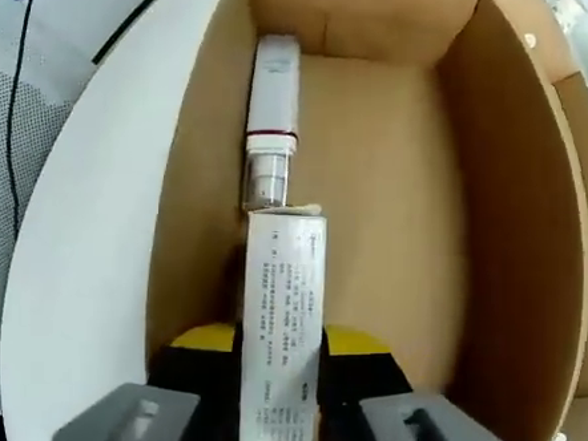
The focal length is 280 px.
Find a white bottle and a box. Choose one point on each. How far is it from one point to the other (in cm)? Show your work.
White bottle: pixel (274, 94), depth ≈ 15.2 cm
Box: pixel (438, 157), depth ≈ 16.3 cm
Difference across the image ≈ 11.2 cm
Depth difference = 16.3 − 15.2 = 1.1 cm
Straight-line distance = √(difference across the image² + depth difference²) = √(11.2² + 1.1²) = 11.3 cm
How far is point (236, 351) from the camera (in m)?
0.08
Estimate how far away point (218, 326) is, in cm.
9.5
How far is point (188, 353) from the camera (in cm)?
7.4
